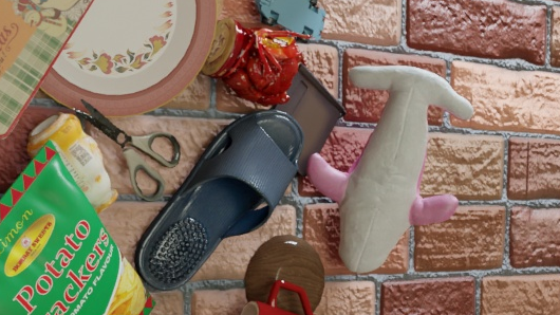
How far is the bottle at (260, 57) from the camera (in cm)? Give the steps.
Endpoints: (213, 43), (298, 71)
Actual size ≈ 10.3 cm
Apparent size = √((298 − 213)² + (71 − 43)²) = 89 px
Focal length ≈ 970 px
Depth = focal length × actual size ÷ apparent size = 970 × 10.3 ÷ 89 = 112.3 cm
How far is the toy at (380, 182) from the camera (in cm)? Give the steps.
Endpoints: (367, 65), (367, 273)
Actual size ≈ 25.8 cm
Apparent size = 273 − 65 = 208 px
Depth = focal length × actual size ÷ apparent size = 970 × 25.8 ÷ 208 = 120.3 cm
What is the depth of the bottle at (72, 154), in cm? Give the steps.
Endpoints: (33, 128), (117, 197)
Actual size ≈ 11.4 cm
Apparent size = √((117 − 33)² + (197 − 128)²) = 109 px
Depth = focal length × actual size ÷ apparent size = 970 × 11.4 ÷ 109 = 101.4 cm
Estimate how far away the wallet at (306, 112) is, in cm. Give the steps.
Endpoints: (301, 64), (305, 175)
Actual size ≈ 13.8 cm
Apparent size = √((305 − 301)² + (175 − 64)²) = 111 px
Depth = focal length × actual size ÷ apparent size = 970 × 13.8 ÷ 111 = 120.6 cm
